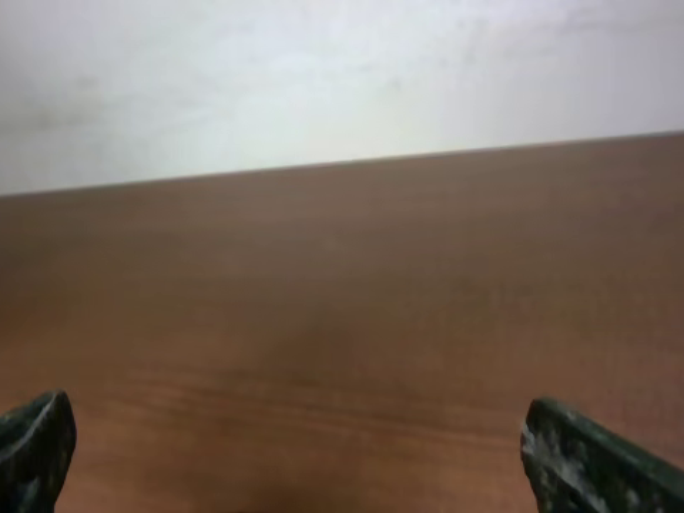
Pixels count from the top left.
The distance of the surface at 101,241 from the surface at 540,280 is about 54 centimetres.
Ranking the surface at 540,280 and the surface at 101,241 by depth, the farther comes out as the surface at 101,241.
Going straight from the surface at 513,439 to the surface at 224,419 covers 20 centimetres.
The estimated depth of the surface at 659,409 from the camera is 30 centimetres.
The surface at 94,89 lies at a distance from the surface at 659,409 of about 76 centimetres.
The distance from the camera to the surface at 224,419 exceeds that to the surface at 513,439 by 5 centimetres.
The camera's distance to the surface at 100,289 comes out to 52 centimetres.
